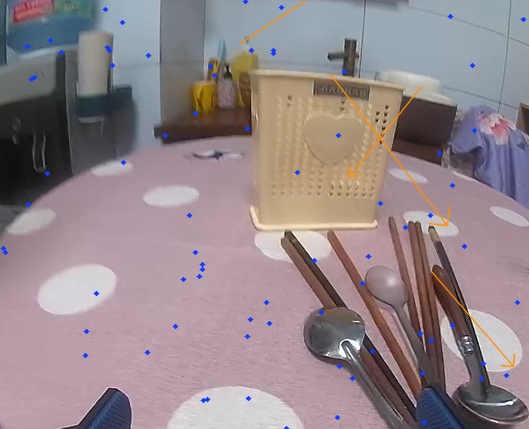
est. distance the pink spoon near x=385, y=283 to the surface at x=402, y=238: 0.120 m
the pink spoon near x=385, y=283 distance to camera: 0.253 m
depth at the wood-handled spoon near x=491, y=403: 0.143 m
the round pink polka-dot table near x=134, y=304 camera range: 0.241 m
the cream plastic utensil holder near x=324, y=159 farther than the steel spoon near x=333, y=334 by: 0.130 m
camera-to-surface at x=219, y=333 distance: 0.218 m
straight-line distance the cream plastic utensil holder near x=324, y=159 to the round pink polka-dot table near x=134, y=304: 0.211 m
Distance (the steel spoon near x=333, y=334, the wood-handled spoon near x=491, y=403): 0.104 m
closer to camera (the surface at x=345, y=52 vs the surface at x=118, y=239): the surface at x=118, y=239
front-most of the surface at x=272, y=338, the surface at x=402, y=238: the surface at x=272, y=338
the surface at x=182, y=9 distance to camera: 1.029 m
